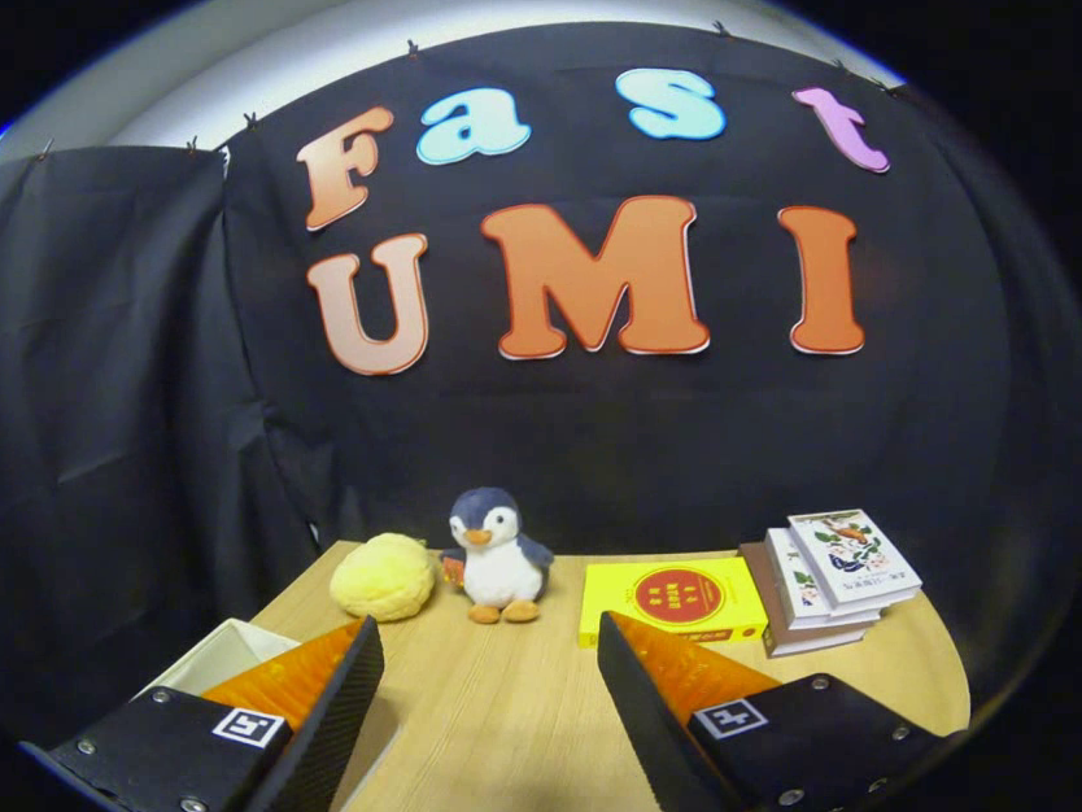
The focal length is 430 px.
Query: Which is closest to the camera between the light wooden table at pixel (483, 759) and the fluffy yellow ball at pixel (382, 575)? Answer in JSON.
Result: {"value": "light wooden table"}
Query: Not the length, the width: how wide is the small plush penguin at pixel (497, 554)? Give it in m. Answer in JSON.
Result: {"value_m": 0.125}
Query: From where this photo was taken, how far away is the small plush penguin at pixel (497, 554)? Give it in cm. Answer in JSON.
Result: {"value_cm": 60.2}
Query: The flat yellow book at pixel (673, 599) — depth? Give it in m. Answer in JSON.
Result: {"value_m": 0.517}
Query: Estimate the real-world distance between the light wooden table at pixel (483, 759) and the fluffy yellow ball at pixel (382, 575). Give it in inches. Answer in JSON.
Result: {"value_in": 13.5}
